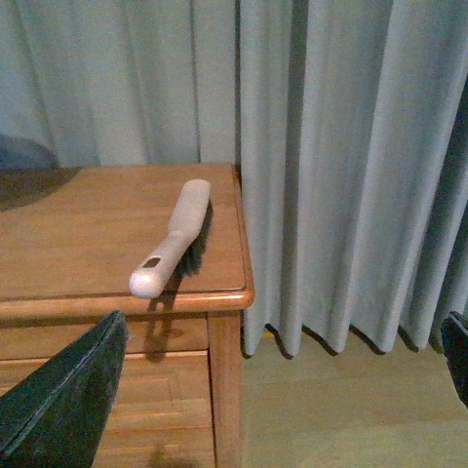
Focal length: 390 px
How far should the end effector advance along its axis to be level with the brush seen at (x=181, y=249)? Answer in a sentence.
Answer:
The fingertips would draw level with the brush seen at (x=181, y=249) after a forward move of 23.3 cm.
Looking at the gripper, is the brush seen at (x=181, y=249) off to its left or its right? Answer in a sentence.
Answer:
With the gripper as reference, the brush seen at (x=181, y=249) sits to the left.
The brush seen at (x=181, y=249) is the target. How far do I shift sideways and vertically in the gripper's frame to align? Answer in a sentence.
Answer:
In the gripper frame, pointing the fingers straight at the brush seen at (x=181, y=249) calls for a shift of 7.2 cm to the left and 12.0 cm down.
